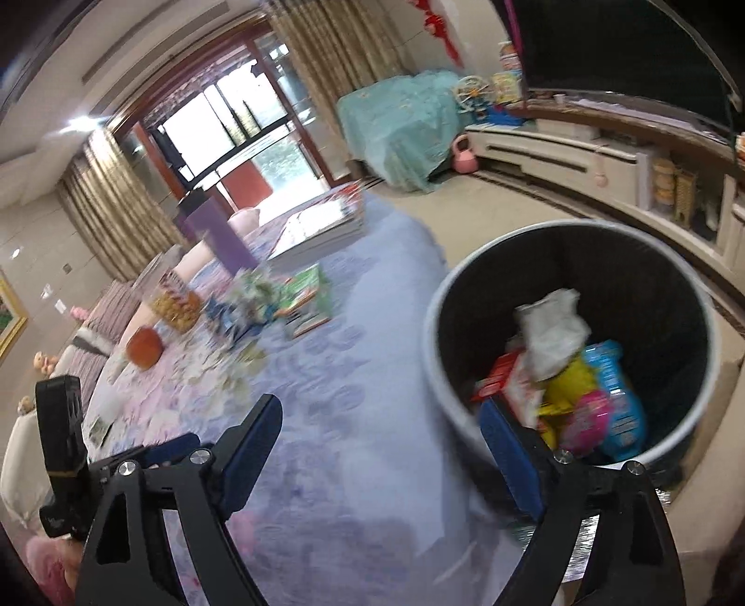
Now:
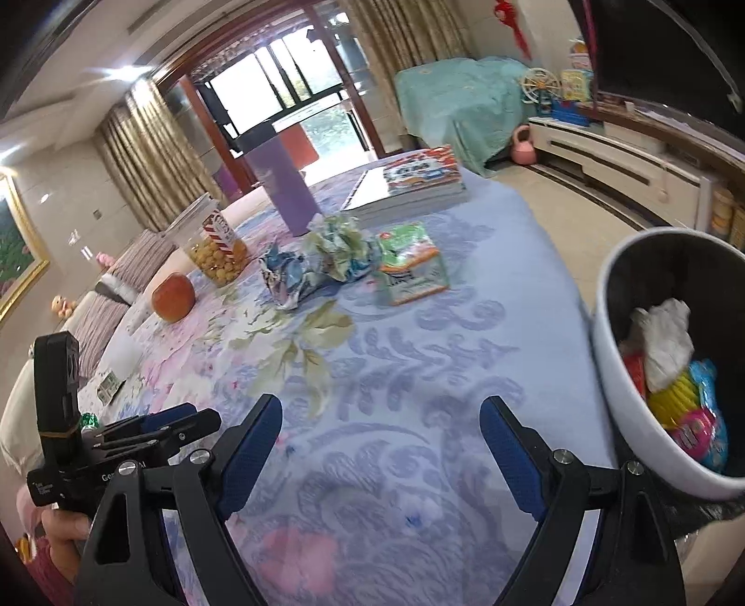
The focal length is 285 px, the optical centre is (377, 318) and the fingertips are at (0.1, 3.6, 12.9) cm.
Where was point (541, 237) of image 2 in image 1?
[419, 261]
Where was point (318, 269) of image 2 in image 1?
[244, 315]
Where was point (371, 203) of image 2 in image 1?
[290, 249]
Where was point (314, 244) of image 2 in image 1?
[236, 296]
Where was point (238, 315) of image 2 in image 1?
[194, 358]
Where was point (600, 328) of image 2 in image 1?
[420, 338]
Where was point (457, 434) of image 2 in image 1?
[326, 429]
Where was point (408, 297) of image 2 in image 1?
[301, 330]
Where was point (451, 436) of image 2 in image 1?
[322, 430]
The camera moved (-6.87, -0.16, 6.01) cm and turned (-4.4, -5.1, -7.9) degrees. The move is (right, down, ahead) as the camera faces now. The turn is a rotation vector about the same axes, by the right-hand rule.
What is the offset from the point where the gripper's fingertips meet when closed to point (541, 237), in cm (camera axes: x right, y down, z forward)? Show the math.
In image 1: (419, 261)
Lens distortion: too large to triangulate
Depth ≈ 21.0 cm
Right of the camera ≈ 14.3 cm
Down from the camera ≈ -7.1 cm
From the fingertips = (right, down, depth) − fingertips = (14.3, -7.1, 21.0) − (0.1, 3.6, 12.9) = (14.2, -10.7, 8.1) cm
Would the fingertips close on that exact spot? no
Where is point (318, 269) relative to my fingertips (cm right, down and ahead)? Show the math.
In image 1: (244, 315)
Lens distortion: too large to triangulate
Depth ≈ 25.4 cm
Right of the camera ≈ -5.4 cm
Down from the camera ≈ -4.5 cm
From the fingertips = (right, down, depth) − fingertips = (-5.4, -4.5, 25.4) − (0.1, 3.6, 12.9) = (-5.5, -8.1, 12.5) cm
Would the fingertips close on that exact spot? no
